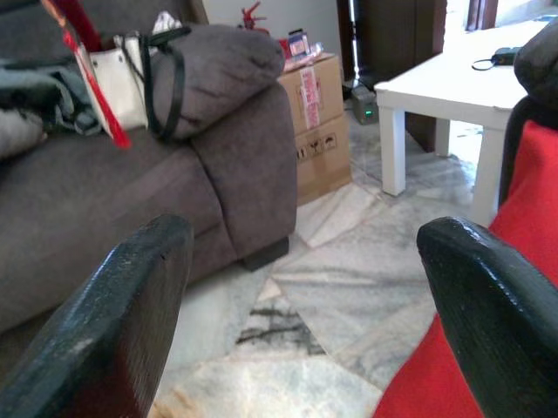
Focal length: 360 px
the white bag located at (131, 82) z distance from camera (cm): 73.2
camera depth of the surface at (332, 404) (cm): 65.2
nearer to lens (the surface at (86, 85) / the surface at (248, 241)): surface at (86, 85)
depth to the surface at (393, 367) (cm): 68.1
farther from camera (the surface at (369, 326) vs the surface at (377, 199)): surface at (377, 199)
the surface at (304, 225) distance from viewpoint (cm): 105.8
